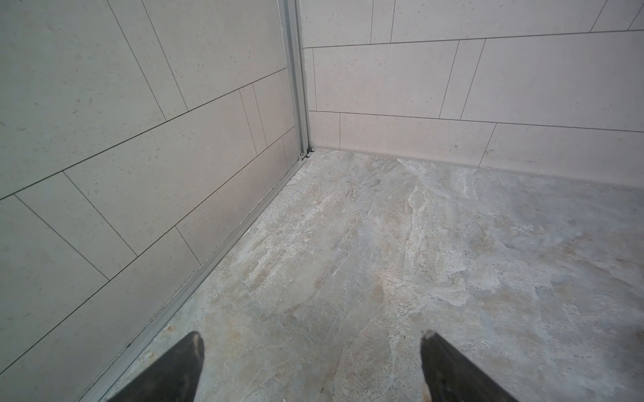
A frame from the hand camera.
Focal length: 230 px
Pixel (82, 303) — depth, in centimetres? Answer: Roughly 25.2 centimetres.
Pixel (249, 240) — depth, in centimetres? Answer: Roughly 35.6 centimetres.
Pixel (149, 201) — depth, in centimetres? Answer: Roughly 29.6 centimetres.
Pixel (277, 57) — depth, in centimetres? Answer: Roughly 46.0 centimetres.
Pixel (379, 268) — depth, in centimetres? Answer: Roughly 29.8 centimetres.
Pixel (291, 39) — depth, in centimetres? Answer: Roughly 46.0 centimetres.
